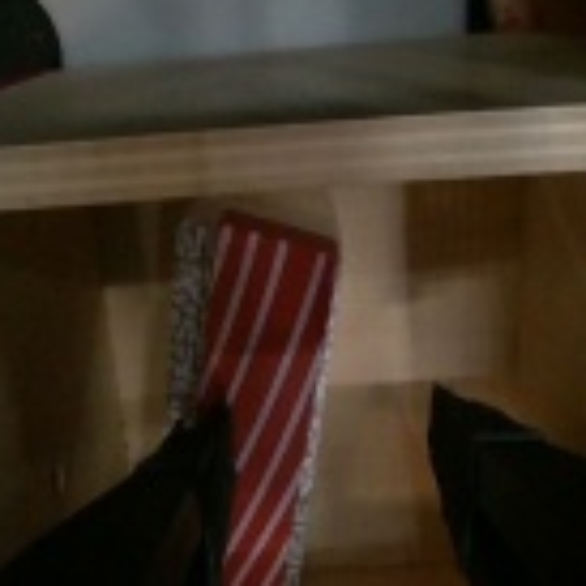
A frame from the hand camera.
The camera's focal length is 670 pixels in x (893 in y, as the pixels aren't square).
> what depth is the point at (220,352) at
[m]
0.152
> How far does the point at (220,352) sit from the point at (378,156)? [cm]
7.6
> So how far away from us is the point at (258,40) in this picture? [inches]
6.8
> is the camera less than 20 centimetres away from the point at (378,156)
Yes
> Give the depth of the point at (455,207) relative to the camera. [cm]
17.7
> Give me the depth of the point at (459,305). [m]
0.183
